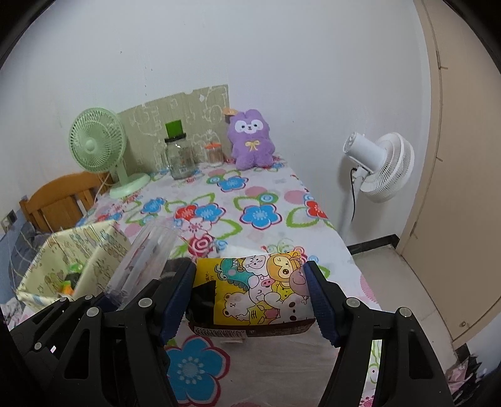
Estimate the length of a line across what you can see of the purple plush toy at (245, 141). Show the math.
Physical size ~ 12.1 cm
Edges: (232, 144), (269, 136)
Size in the image = sqrt((269 - 232)**2 + (144 - 136)**2) = 38 px
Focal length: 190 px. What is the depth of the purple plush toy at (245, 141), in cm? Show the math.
Distance from the camera = focal length * physical size / size in the image = 190 * 12.1 / 38 = 60.5 cm
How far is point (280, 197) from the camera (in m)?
0.431
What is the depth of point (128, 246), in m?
0.260
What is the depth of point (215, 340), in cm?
18.5
